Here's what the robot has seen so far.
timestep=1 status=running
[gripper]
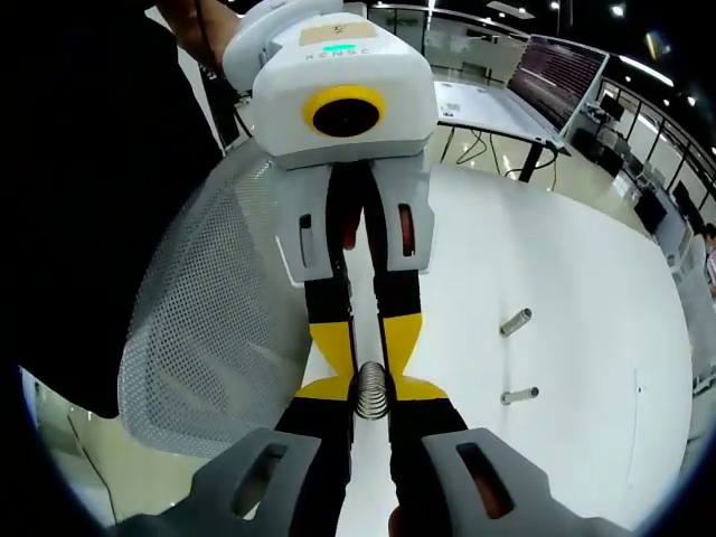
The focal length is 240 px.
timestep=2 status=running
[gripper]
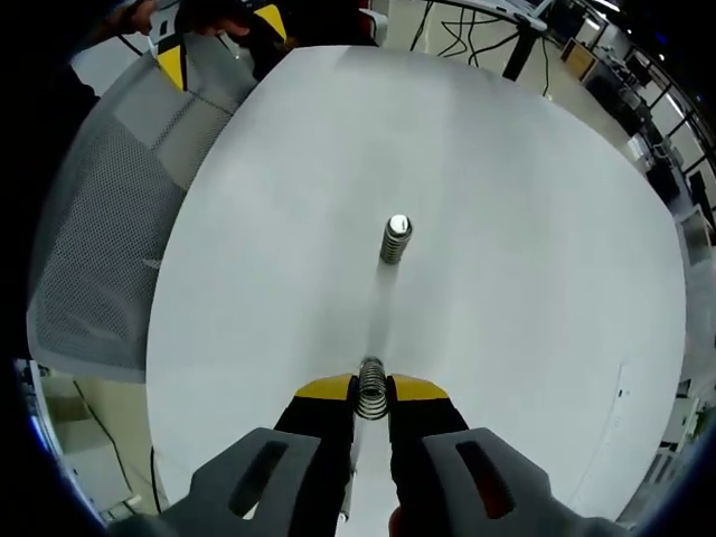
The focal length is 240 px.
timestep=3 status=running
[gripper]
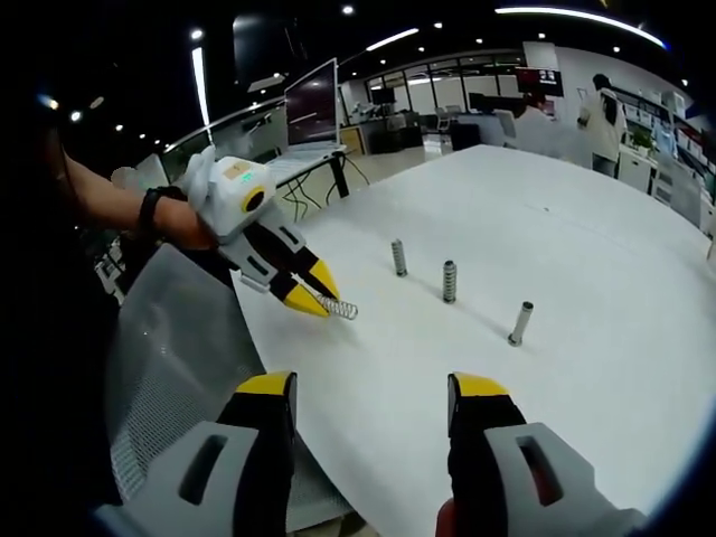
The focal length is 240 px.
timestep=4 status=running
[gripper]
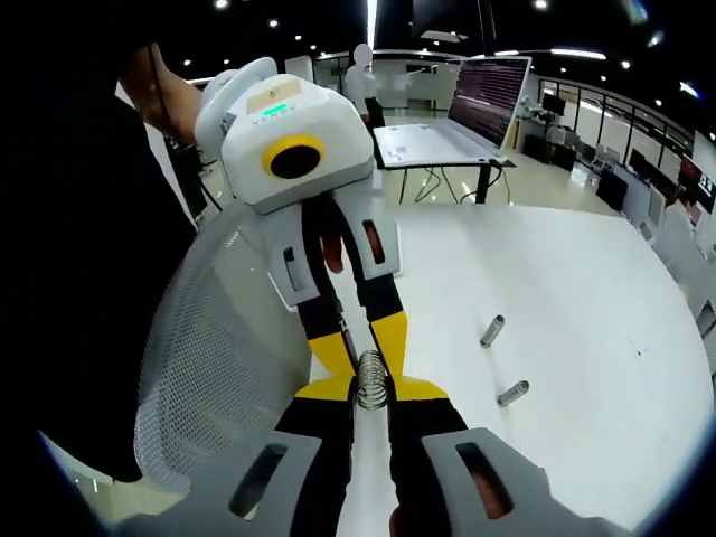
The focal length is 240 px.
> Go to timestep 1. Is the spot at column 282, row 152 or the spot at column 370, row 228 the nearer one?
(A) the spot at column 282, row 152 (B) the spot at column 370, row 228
A
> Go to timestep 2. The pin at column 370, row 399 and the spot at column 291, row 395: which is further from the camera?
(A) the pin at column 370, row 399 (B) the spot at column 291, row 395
B
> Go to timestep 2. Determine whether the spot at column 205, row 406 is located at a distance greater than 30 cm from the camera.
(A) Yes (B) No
B
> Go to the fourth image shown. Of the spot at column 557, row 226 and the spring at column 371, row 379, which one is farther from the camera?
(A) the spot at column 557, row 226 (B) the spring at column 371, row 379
A
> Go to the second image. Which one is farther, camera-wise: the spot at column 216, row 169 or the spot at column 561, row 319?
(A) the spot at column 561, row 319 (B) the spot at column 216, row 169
B
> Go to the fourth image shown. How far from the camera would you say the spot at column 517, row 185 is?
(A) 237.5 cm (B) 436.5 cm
A
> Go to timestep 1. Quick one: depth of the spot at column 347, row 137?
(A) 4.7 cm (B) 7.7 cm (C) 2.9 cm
B
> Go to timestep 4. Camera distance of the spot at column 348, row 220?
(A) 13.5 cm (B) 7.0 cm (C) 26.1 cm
A
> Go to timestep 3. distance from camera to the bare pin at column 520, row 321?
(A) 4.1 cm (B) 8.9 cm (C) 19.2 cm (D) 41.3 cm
C
